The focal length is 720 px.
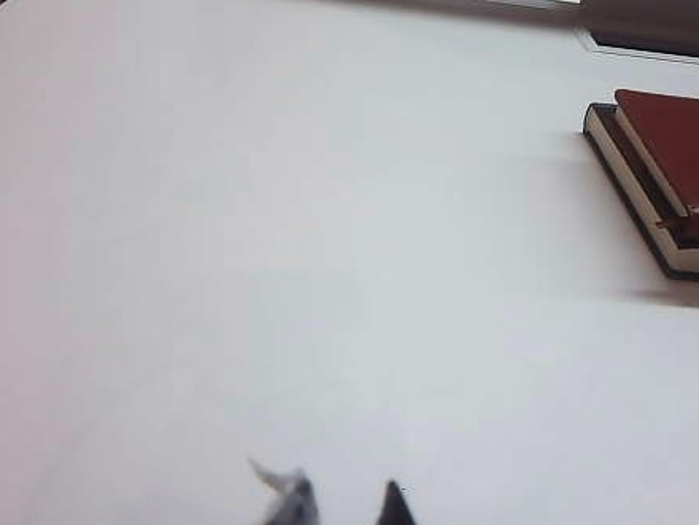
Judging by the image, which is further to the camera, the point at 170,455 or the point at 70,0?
the point at 70,0

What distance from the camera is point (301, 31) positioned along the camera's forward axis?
2.021ft

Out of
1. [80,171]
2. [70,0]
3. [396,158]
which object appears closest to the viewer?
[80,171]

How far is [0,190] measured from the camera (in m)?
0.387

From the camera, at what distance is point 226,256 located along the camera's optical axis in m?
0.359

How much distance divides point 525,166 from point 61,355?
297 mm

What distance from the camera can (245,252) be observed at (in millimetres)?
363

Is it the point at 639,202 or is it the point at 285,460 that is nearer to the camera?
the point at 285,460

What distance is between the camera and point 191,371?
298 millimetres

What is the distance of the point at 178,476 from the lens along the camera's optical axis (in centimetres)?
26.0

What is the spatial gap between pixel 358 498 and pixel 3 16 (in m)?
0.495

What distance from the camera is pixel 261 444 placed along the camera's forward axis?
27.3 cm

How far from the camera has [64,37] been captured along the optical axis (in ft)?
1.815

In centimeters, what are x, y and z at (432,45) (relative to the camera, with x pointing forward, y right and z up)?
(62.5, 7.3, 19.2)

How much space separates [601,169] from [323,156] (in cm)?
18.7

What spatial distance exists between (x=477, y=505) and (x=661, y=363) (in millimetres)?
124

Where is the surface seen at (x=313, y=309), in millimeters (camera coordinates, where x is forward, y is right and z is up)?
(333, -16, -21)

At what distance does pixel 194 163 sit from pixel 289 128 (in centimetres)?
7.5

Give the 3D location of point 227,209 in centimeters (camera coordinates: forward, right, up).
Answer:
(39.1, -6.4, 2.9)

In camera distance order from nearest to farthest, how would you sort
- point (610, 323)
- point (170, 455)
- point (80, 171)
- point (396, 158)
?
1. point (170, 455)
2. point (610, 323)
3. point (80, 171)
4. point (396, 158)

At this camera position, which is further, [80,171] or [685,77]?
[685,77]

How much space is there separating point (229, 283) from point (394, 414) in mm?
104

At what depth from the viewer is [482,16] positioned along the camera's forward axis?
704 millimetres
